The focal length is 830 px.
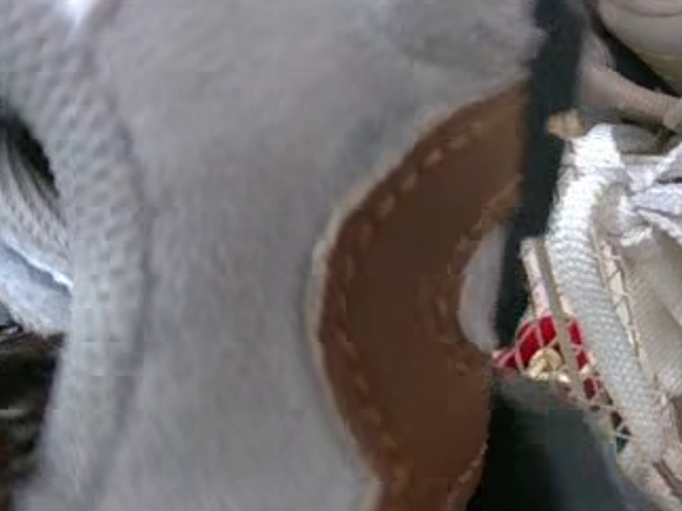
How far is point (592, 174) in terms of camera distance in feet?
0.668

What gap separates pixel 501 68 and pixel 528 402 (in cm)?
2.9

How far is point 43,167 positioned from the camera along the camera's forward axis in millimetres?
60

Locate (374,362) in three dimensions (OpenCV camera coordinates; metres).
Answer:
(0.002, 0.008, 0.060)

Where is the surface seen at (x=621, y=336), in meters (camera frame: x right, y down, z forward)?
(0.067, 0.020, 0.201)

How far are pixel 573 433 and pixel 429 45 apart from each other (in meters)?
0.035

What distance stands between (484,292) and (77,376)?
0.108 feet

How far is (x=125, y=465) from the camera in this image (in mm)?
54

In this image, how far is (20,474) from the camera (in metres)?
0.058

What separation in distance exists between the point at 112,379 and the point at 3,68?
22 mm

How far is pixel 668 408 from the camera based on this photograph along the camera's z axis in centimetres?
21.2

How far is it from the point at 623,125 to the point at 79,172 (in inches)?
6.96

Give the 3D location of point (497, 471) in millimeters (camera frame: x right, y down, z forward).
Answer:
(13, 18, 68)

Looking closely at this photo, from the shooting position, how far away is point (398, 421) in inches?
2.44

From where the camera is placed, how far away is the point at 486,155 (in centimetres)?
6.3

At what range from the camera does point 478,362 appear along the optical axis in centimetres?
6.9

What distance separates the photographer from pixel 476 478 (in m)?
0.069
